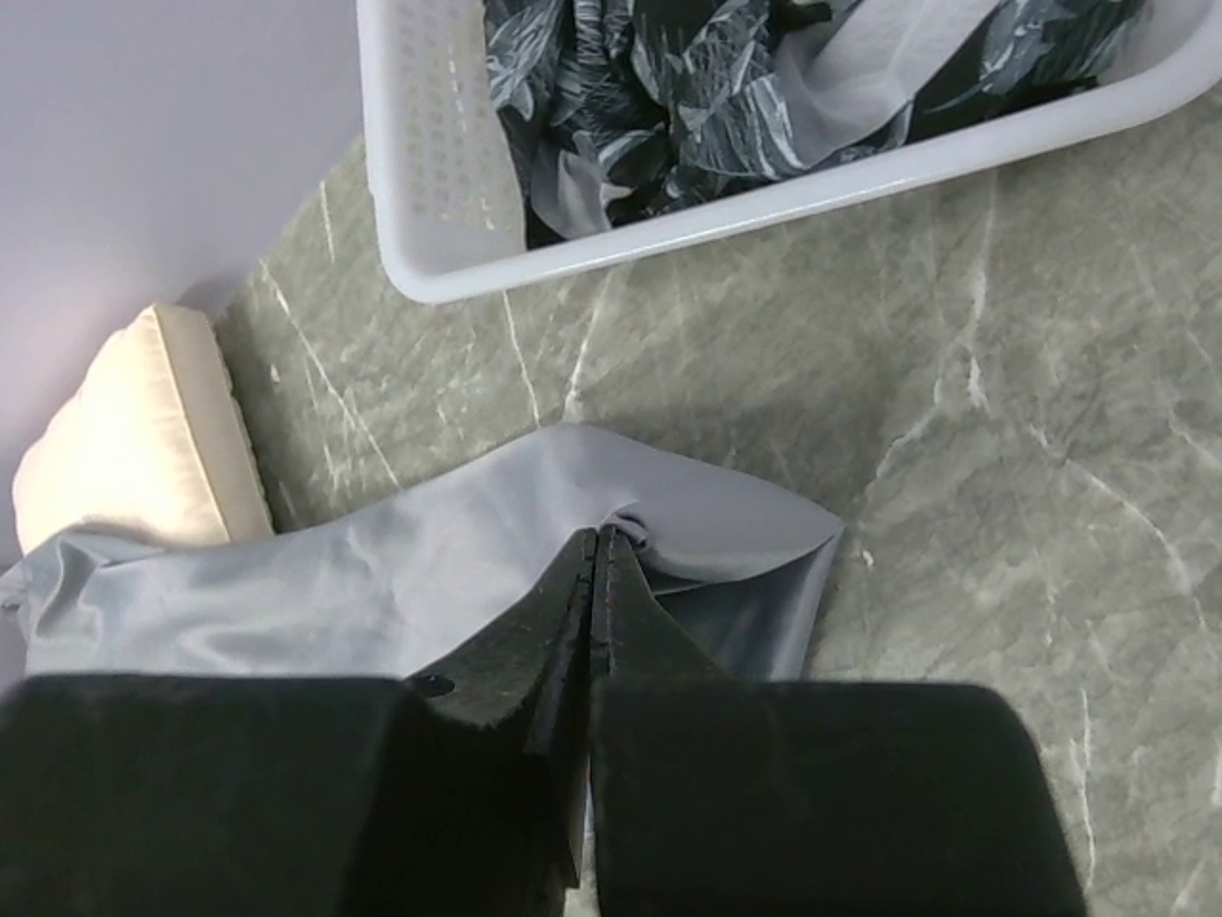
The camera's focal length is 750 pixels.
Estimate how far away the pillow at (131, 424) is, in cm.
58.6
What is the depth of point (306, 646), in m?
0.50
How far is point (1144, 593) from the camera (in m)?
0.30
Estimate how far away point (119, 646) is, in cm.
54.0
